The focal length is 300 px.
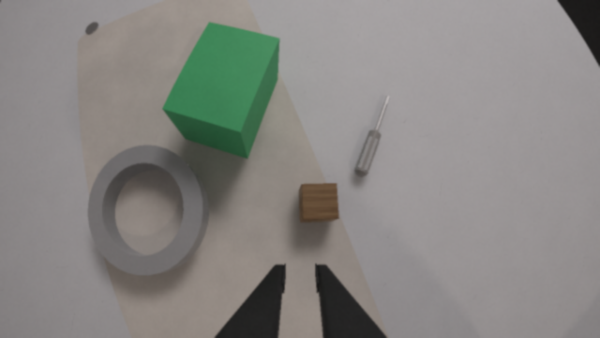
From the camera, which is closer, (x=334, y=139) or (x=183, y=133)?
(x=183, y=133)

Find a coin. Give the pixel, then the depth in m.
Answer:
[92,28], 0.281 m

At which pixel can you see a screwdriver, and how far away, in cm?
(370,145), 26.0 cm

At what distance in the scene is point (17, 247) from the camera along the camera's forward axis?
21.3 cm

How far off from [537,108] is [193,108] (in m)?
0.41

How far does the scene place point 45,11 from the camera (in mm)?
288

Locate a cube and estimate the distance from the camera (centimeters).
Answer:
(318,202), 22.8 centimeters

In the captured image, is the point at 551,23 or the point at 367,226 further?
the point at 551,23

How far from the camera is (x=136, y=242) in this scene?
23.2 cm

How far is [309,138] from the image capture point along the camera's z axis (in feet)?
0.89

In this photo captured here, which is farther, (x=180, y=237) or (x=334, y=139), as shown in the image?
(x=334, y=139)

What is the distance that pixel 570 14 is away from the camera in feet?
4.66

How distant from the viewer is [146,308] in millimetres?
219

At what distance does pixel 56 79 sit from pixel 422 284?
0.45m

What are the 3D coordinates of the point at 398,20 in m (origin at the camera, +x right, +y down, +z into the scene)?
(0.119, -0.179, 0.319)

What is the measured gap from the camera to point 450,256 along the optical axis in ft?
0.83

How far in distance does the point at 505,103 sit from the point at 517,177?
0.309 ft

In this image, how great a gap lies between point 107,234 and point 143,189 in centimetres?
5.4

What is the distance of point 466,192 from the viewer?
0.891ft

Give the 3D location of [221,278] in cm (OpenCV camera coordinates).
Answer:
(-6.5, 9.0, 23.3)

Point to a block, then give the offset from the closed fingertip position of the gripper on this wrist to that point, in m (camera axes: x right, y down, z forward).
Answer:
(225,88), offset (-0.053, -0.106, 0.061)
